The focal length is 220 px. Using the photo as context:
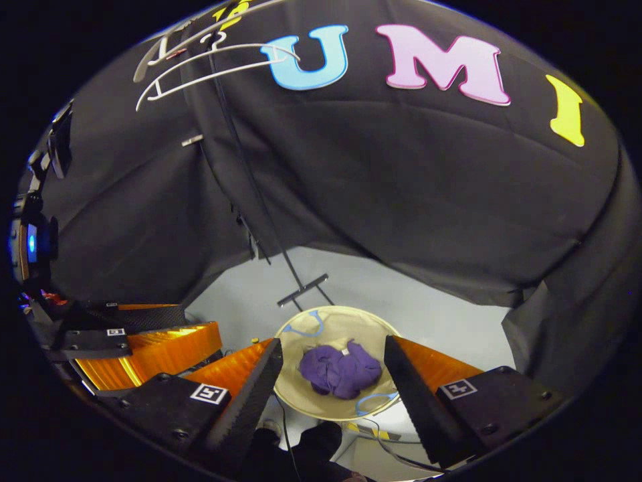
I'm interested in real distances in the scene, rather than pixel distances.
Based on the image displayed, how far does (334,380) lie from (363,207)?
2.205 feet

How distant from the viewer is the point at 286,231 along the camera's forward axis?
45.21 inches

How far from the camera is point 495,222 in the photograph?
52.1 cm

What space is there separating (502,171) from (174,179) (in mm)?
1223

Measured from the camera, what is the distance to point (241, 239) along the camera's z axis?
118.2 centimetres

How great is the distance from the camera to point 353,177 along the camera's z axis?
0.715 meters

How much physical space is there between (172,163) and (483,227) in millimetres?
1263

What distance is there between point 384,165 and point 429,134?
193mm

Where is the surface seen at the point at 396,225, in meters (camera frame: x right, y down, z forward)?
(0.282, -0.067, 0.760)

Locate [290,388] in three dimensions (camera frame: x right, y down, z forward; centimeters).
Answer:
(-7.6, 39.1, 38.6)

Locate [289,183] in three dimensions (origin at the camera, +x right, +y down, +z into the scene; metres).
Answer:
(-0.141, -0.293, 0.930)

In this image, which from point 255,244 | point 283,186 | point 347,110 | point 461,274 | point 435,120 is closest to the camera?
point 435,120

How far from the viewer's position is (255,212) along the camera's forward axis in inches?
41.58

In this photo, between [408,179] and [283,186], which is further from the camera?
[283,186]

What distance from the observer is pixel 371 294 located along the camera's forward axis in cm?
85.6

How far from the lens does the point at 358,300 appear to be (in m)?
0.849

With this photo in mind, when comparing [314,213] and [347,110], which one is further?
[314,213]

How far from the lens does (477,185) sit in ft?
1.590

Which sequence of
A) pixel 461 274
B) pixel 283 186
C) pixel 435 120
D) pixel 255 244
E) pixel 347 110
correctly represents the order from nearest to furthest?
pixel 435 120 → pixel 347 110 → pixel 461 274 → pixel 283 186 → pixel 255 244

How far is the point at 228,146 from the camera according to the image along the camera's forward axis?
804 mm

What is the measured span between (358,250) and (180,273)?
93.1 centimetres

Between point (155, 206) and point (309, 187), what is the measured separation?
0.706 m

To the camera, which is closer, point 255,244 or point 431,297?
point 431,297
